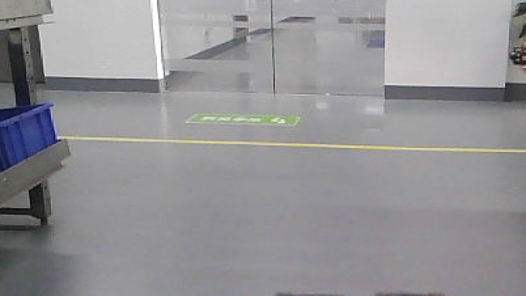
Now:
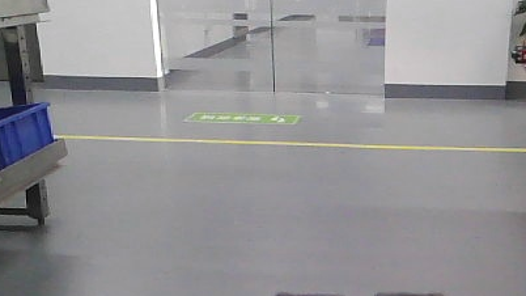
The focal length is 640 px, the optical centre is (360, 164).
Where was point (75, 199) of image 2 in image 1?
[77, 200]
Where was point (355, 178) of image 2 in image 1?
[355, 179]
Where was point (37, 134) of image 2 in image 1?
[40, 134]
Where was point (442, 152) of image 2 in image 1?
[442, 153]
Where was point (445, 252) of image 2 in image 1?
[444, 251]
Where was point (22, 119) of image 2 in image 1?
[26, 120]
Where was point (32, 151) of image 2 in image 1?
[35, 151]
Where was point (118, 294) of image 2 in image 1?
[120, 293]
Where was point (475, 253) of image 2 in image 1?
[474, 253]
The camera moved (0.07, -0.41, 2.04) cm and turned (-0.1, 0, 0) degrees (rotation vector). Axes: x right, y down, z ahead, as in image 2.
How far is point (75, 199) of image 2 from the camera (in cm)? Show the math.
Same point in image 1: (77, 200)
Lens distortion: small
Without the rotation = (77, 200) rotated by (0.1, 0, 0) degrees = (77, 199)
Disparity in x = 77 - 75 = 2 px, too small to triangulate
Depth ≈ 278.6 cm
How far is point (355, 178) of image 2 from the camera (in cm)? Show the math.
Same point in image 1: (355, 179)
Lens distortion: small
Without the rotation = (355, 179) rotated by (0.1, 0, 0) degrees = (355, 178)
Disparity in x = 355 - 355 = 0 px, too small to triangulate
Depth ≈ 308.8 cm
